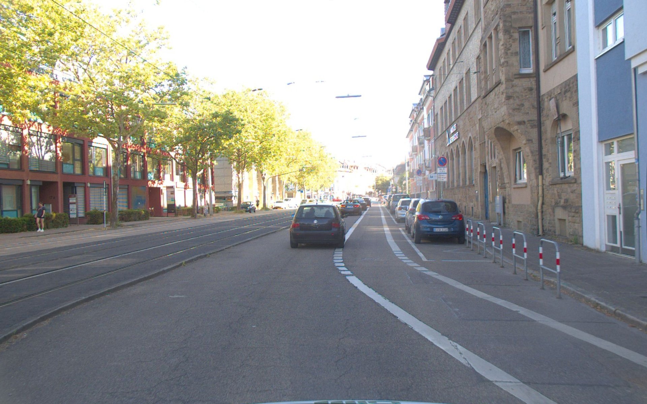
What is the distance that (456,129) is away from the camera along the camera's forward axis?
38.7 metres

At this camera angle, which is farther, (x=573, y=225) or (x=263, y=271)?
(x=573, y=225)

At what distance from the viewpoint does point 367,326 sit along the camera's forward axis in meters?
6.59

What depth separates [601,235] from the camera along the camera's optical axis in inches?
542

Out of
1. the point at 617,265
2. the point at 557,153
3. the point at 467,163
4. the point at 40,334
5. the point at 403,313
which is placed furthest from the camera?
the point at 467,163

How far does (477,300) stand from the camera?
8152mm

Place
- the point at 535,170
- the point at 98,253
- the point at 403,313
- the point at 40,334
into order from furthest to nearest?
1. the point at 535,170
2. the point at 98,253
3. the point at 403,313
4. the point at 40,334

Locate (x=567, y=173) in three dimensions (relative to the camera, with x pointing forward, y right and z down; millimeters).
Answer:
(17260, 7562, -767)

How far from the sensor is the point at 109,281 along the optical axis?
9.59 m

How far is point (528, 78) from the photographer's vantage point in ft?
62.3

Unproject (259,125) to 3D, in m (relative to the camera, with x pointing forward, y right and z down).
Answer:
(67.13, -8.54, -8.62)

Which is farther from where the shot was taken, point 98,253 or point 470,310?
point 98,253

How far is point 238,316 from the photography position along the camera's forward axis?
23.3ft

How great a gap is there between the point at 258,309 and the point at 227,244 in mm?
10214

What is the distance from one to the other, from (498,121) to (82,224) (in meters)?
31.6

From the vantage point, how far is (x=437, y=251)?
15.4 metres

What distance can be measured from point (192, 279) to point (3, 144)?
29.6 metres

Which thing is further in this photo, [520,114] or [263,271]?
[520,114]

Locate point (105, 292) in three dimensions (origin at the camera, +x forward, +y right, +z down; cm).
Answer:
(866, -355, 142)

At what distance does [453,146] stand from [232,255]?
28917mm

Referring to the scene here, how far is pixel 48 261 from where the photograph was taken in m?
13.7

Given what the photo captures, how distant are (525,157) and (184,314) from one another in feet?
57.9

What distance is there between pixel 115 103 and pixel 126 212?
13.9 meters
